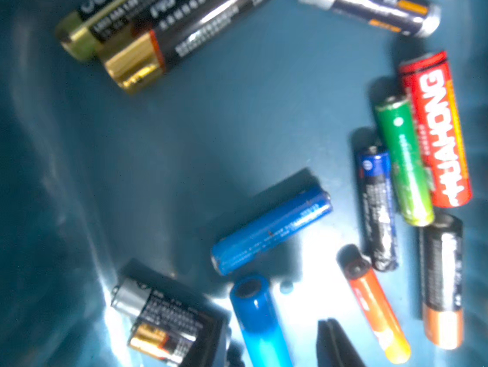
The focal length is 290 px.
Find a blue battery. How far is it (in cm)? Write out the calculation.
Location: (308, 207)
Edges: (213, 263), (329, 195)
Size in the image = sqrt((329 - 213)**2 + (263 - 195)**2) = 134 px
Physical size ~ 4.4 cm
Depth = focal length * physical size / size in the image = 290 * 4.4 / 134 = 9.5 cm
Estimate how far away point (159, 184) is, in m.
0.10
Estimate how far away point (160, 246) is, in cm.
10.0
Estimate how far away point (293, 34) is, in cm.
9.1
